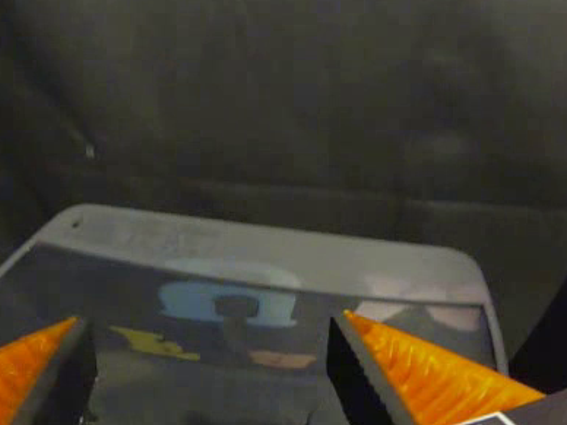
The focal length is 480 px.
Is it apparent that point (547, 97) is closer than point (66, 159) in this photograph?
Yes

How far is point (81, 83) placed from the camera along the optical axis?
2.026ft

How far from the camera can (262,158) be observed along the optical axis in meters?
0.69

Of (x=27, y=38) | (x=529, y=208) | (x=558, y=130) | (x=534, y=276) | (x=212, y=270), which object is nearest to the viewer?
(x=212, y=270)

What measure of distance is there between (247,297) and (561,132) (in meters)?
0.58

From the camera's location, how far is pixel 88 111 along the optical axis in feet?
2.12

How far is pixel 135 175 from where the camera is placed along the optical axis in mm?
707

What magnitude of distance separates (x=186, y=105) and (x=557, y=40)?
0.55 metres

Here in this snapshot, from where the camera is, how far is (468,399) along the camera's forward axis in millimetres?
106

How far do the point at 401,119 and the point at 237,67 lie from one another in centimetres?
24.2

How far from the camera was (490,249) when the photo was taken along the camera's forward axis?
0.77 meters

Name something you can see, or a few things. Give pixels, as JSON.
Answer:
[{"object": "grey top-loading washing machine", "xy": [143, 237]}]

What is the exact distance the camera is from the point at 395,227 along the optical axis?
0.75 m

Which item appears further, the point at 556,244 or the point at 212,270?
the point at 556,244

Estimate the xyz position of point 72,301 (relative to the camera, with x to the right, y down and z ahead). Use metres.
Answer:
(-0.157, 0.084, 0.337)

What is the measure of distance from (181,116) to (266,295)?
1.315ft

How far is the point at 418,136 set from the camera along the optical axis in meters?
0.66

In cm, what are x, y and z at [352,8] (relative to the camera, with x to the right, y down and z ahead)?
(9.8, -29.7, 56.2)
